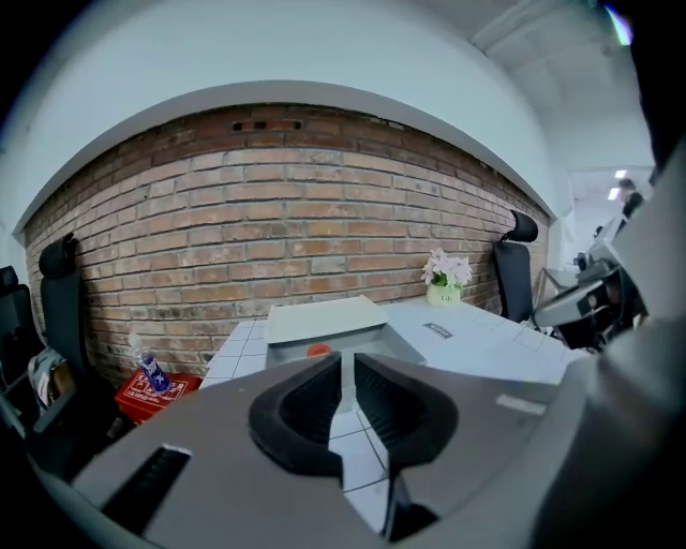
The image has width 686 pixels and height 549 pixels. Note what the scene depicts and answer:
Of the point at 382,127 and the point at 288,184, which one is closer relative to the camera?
the point at 288,184

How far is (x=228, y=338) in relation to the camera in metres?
0.36

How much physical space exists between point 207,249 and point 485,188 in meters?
1.30

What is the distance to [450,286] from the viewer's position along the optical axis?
1.515 feet

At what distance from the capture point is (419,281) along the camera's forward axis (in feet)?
2.05

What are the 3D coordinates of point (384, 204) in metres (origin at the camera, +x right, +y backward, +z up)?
(0.136, -0.528, 0.240)

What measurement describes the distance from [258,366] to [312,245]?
1.151ft

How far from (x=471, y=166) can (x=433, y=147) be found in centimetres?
28.4

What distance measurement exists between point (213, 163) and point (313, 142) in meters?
0.32

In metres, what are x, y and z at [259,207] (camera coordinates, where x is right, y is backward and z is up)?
(-0.248, -0.422, 0.192)

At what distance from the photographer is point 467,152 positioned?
0.55 metres

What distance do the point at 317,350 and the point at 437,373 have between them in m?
0.15

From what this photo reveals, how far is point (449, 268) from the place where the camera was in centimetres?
46.5

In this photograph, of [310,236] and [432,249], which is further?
[432,249]

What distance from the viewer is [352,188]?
0.49 m

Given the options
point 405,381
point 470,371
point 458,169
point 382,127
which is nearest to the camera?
point 405,381

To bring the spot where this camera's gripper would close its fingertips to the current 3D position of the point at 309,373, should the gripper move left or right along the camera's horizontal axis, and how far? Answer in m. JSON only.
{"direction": "left", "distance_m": 0.026}

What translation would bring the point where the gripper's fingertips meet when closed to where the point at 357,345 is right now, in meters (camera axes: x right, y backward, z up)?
(0.019, -0.222, -0.103)

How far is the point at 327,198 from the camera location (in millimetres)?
473

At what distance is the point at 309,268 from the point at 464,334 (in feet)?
1.57

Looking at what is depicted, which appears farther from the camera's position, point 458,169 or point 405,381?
point 458,169

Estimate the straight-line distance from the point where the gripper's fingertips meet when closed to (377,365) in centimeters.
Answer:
2.8

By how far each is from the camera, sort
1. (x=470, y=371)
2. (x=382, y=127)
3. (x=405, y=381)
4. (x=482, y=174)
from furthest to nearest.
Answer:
(x=482, y=174)
(x=382, y=127)
(x=470, y=371)
(x=405, y=381)

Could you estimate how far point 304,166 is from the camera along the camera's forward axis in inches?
17.16

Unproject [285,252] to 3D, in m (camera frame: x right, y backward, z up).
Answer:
(-0.177, -0.465, 0.062)

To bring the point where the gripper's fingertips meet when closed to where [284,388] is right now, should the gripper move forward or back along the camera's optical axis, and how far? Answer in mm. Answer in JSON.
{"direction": "back", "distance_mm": 52}

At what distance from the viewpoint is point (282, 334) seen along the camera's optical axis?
0.27 metres
